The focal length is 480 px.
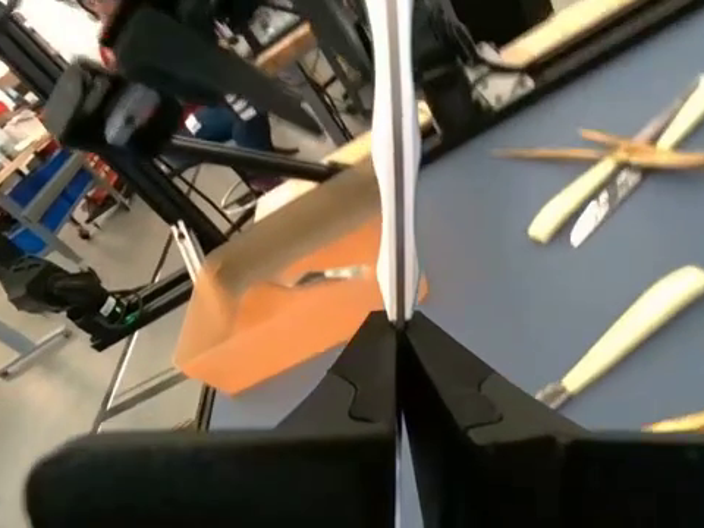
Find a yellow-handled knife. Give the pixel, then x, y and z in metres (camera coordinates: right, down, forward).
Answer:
(627, 336), at (0.168, 0.044, 0.289)

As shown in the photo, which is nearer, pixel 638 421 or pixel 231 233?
pixel 638 421

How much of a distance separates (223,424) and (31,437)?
2.400 meters

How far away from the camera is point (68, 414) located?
2.283 meters

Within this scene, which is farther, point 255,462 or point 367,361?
point 367,361

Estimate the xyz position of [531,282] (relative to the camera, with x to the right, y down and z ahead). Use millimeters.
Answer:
(141, 14, 372)

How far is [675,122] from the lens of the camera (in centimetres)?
39.1

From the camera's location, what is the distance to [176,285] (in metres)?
0.713

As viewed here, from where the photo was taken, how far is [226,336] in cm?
53.5

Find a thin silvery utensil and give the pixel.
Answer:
(390, 162)

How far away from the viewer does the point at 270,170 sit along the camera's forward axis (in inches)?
22.78

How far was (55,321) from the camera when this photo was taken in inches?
129.85

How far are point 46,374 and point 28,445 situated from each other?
62.5cm

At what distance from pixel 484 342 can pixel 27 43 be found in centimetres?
54.2

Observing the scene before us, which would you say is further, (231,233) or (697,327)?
(231,233)

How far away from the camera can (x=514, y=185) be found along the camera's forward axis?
46.4 cm

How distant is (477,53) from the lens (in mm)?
539

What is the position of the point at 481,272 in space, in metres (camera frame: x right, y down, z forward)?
(0.112, 0.007, 0.409)

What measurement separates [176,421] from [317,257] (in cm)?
162.1
